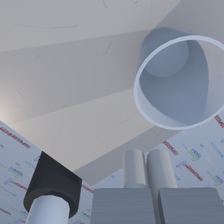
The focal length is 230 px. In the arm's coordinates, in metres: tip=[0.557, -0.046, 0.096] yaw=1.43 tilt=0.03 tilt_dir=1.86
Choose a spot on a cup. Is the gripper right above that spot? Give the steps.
Cup: at (183, 78)
Where the gripper would land: (126, 53)
Error right in the picture ≈ 0.062 m
Error up in the picture ≈ -0.024 m
Picture right, in the arm's axes = (cos(yaw), sin(yaw)) = (cos(1.43), sin(1.43)) = (0.140, 0.990)
Picture up, in the arm's axes = (-sin(yaw), cos(yaw)) = (-0.990, 0.140)
Move = error right · picture right + error up · picture up = 0.062 · (0.140, 0.990) + (-0.024) · (-0.990, 0.140) = (0.032, 0.058) m
New position = tip + move = (0.557, -0.046) + (0.032, 0.058) = (0.589, 0.012) m
Distance to move = √(0.032² + 0.058²) = 0.066 m
Lined up (within 0.02 m)? 0.066 ≥ 0.02, so no
